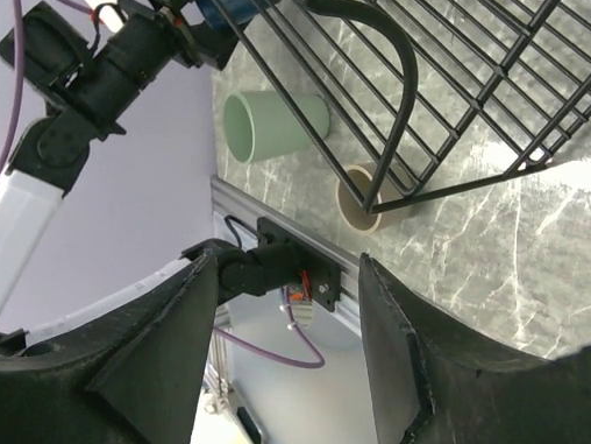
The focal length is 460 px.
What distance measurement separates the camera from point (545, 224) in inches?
13.02

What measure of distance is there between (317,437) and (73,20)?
0.732m

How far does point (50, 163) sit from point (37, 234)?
0.071 meters

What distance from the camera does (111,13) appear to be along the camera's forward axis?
49.6 cm

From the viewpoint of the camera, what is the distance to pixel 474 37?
0.345 meters

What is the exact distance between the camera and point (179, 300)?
0.105 meters

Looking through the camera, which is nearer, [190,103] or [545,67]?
[545,67]

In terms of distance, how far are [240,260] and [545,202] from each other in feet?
1.160

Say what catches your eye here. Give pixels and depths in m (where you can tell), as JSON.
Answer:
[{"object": "green tumbler", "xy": [271, 124], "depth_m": 0.466}, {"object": "rack", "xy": [444, 61], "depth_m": 0.371}, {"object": "tan mug", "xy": [353, 213]}]

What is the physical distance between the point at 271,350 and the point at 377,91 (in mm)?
527

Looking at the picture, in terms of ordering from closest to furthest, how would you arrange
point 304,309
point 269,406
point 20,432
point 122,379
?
point 20,432 < point 122,379 < point 304,309 < point 269,406

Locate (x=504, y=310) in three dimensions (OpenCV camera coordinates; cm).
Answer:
(17.4, 7.4, 37.8)

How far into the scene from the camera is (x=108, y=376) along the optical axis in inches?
2.71

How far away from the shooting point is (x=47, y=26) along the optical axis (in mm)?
417

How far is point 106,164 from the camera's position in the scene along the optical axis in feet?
2.460

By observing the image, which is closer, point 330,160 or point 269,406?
point 330,160

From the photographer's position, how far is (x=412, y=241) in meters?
0.452

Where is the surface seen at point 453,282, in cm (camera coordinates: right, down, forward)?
(14.5, 5.5, 41.8)
